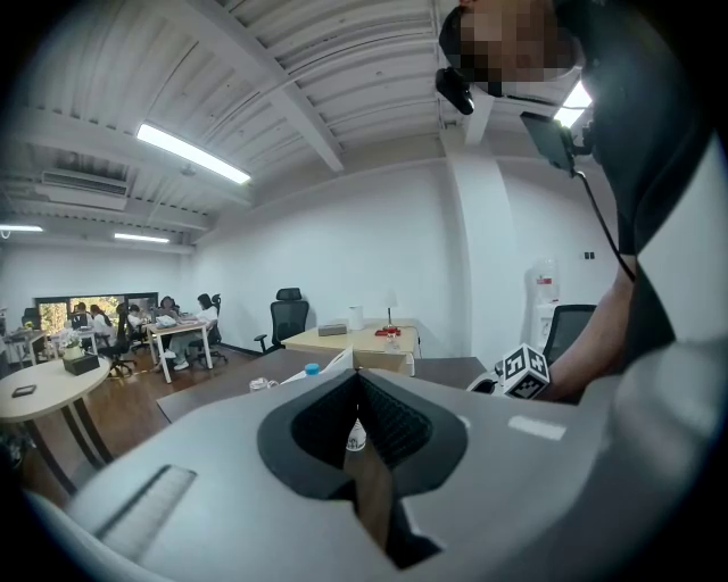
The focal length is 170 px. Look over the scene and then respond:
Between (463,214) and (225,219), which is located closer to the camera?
(463,214)

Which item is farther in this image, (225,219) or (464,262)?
(225,219)

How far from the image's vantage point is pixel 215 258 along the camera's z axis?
9.485ft

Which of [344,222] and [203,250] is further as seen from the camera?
[203,250]

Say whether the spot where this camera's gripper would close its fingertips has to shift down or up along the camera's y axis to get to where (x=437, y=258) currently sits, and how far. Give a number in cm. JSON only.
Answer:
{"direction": "up", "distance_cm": 37.3}

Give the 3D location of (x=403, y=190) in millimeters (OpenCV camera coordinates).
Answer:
(492, -1122, 1775)

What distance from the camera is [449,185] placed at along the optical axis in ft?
5.303

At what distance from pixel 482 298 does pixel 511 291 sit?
1.002 feet

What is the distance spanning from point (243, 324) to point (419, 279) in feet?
9.599

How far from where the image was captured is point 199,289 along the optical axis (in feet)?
10.425

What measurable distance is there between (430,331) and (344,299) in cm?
106.6

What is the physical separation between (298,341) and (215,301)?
2271 millimetres

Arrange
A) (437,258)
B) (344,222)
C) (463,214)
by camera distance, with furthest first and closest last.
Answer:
(344,222) → (437,258) → (463,214)

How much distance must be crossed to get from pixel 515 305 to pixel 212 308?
4.038 meters

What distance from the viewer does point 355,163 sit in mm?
1873

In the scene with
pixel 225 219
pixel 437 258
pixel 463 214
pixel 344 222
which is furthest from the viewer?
pixel 225 219

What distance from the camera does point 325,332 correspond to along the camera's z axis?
1409 millimetres

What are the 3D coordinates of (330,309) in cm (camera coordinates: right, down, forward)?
(-37.3, 26.7, 214.2)

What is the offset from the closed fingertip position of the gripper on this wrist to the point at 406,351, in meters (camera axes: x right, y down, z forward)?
(0.259, 0.310, 0.825)

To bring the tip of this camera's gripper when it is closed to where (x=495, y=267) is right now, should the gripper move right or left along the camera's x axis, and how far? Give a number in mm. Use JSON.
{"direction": "right", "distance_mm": 1270}

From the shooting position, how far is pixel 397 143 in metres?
1.699

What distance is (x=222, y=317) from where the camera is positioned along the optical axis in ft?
9.486

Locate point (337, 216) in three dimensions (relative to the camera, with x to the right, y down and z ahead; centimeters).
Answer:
(-28.2, -90.0, 204.0)

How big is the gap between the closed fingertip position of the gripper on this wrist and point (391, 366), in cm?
55.2

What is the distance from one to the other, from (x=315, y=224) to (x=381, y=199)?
2.946ft

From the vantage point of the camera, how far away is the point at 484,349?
4.706 feet

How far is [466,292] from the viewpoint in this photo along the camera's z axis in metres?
1.597
